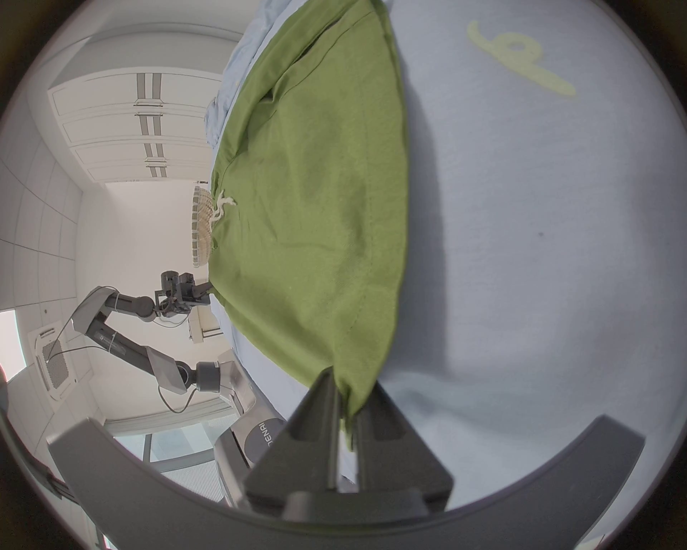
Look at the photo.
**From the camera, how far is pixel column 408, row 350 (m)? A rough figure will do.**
0.07 m

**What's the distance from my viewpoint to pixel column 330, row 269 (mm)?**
92 mm

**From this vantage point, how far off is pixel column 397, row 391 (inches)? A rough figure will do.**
3 in

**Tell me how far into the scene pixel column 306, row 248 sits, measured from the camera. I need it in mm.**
109 mm

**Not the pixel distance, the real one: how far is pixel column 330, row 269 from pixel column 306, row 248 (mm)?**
27 mm

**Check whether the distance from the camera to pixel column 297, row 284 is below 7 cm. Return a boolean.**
false

